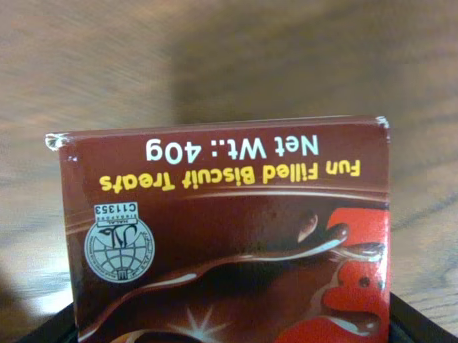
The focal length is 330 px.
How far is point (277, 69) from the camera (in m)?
0.123
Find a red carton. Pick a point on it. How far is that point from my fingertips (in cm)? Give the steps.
Where the fingertips would meet: pixel (231, 297), depth ≈ 9.5 cm
Red carton: pixel (227, 218), depth ≈ 6.0 cm
Forward = object depth − fingertip depth = 6.0 − 9.5 = -3.5 cm
Right of the fingertips ≈ -0.1 cm
Down from the fingertips ≈ -2.7 cm
Distance = √(forward² + right² + down²) = √((-3.5)² + (-0.1)² + (-2.7)²) = 4.4 cm
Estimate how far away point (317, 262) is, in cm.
6.1
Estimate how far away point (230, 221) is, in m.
0.060
